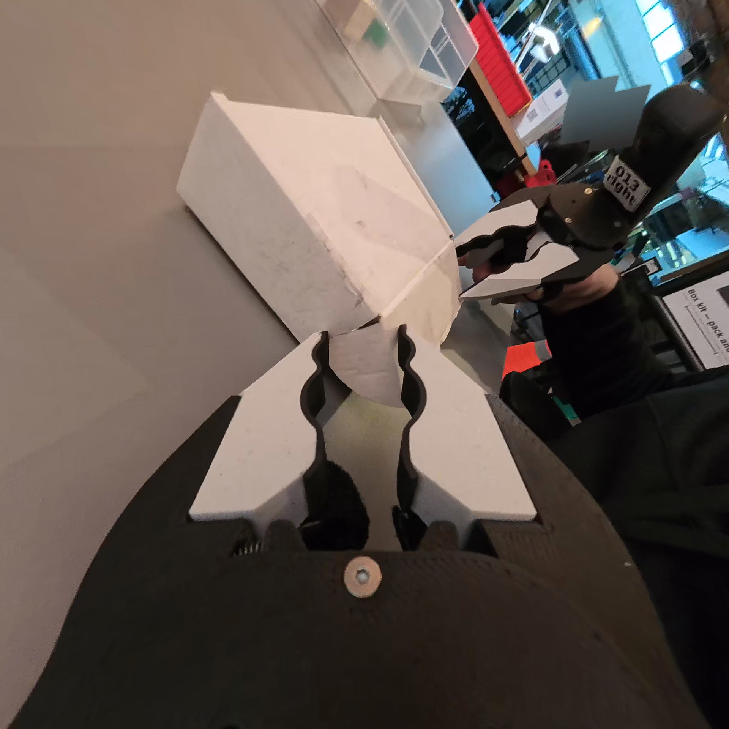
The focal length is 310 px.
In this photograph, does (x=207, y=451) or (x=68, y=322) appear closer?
(x=207, y=451)

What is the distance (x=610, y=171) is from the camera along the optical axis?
0.828 ft

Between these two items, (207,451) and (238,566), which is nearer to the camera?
(238,566)

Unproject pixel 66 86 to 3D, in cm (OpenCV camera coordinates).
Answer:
(-13.2, -12.3, 13.5)

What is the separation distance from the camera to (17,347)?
97 mm

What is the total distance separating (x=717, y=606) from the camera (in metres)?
0.147

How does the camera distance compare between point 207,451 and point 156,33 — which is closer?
point 207,451

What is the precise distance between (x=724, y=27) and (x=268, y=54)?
7429mm

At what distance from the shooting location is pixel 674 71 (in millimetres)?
4398

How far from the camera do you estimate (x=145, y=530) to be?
0.059 m

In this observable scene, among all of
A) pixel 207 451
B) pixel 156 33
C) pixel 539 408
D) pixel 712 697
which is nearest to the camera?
pixel 207 451

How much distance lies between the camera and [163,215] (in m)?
0.145

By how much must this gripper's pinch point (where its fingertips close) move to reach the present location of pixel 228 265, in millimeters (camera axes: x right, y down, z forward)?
(-71, -36, 8)

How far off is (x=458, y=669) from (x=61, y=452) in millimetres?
122

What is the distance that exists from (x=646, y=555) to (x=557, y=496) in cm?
18.4

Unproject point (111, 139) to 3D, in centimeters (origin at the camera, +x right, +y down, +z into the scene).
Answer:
(-11.6, -10.4, 14.1)

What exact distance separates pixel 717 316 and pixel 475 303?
545mm

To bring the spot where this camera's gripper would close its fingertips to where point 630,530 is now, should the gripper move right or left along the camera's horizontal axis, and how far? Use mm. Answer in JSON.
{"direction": "right", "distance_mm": 161}

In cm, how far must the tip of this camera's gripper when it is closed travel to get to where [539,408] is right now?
33.9

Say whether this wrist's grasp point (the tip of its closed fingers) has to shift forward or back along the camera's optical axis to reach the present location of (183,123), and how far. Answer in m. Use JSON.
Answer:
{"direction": "forward", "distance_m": 0.020}

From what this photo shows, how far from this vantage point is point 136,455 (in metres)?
0.108

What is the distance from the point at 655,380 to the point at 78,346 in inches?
19.56

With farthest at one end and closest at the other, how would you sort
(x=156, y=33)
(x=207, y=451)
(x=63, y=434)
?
(x=156, y=33) → (x=63, y=434) → (x=207, y=451)

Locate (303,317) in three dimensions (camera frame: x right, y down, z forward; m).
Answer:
(-0.030, -0.023, 0.153)

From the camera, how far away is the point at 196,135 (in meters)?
0.126

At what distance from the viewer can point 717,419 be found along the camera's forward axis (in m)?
0.208
